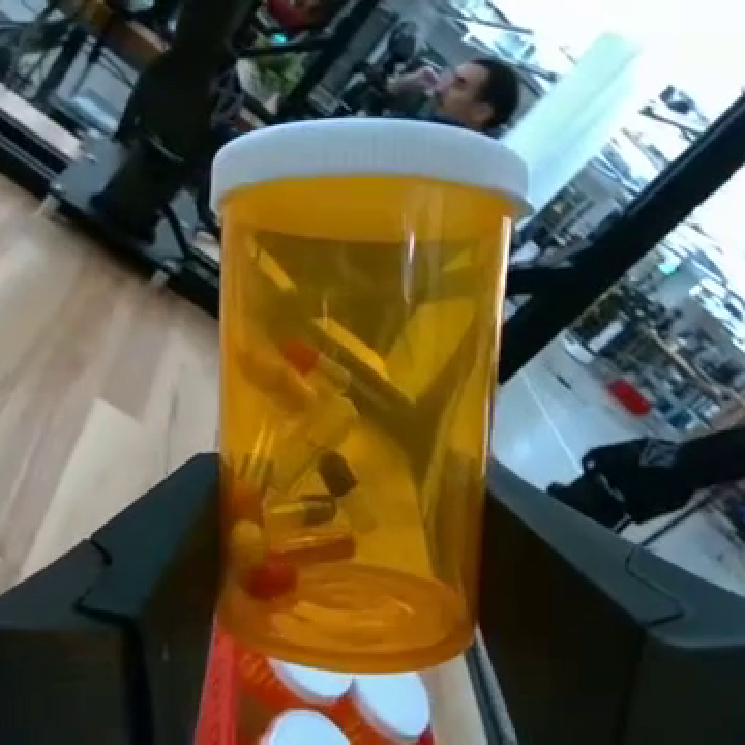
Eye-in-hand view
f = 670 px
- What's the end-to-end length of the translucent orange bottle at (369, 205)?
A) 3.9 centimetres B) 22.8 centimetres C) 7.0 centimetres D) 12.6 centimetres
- C
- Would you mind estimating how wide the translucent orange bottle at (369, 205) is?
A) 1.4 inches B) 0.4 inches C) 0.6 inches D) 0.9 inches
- A
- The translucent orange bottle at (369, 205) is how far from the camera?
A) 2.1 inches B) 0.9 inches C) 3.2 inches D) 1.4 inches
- C
